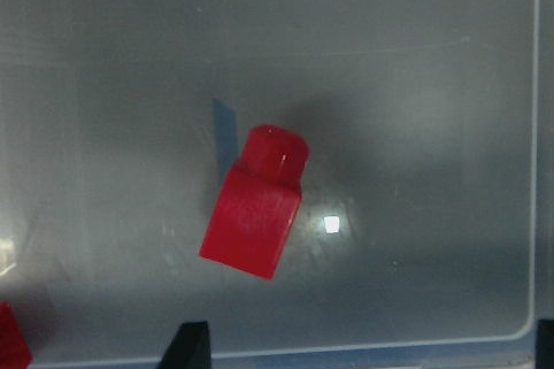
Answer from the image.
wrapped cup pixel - Not in the image
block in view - Y
